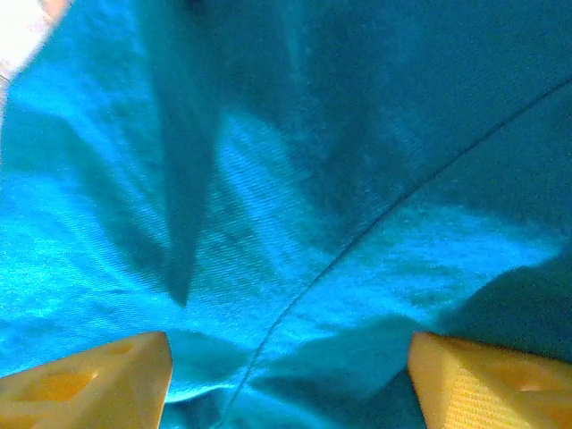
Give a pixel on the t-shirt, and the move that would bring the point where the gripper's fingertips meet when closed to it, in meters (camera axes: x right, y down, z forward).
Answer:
[295, 197], offset (0.000, -0.040, -0.009)

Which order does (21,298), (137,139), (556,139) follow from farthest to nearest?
(21,298) → (137,139) → (556,139)

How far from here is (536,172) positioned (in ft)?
0.230

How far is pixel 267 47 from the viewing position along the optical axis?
0.078 meters

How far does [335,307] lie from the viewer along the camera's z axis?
0.092 metres

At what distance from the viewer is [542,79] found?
0.218 ft

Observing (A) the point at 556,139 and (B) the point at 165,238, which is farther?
(B) the point at 165,238

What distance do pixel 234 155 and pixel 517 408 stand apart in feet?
0.241

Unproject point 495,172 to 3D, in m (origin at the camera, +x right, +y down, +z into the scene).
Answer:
(0.043, -0.009, 0.072)

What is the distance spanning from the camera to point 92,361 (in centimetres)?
7.3

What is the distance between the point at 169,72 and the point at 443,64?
0.062 m

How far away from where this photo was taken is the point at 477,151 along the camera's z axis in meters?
0.073

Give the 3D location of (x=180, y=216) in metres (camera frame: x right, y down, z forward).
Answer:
(-0.030, 0.001, 0.096)

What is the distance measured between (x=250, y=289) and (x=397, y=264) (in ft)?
0.130

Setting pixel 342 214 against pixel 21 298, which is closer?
pixel 342 214

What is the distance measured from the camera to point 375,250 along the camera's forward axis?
83 millimetres

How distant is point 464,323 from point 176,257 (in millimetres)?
78

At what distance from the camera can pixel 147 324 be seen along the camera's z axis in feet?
0.368
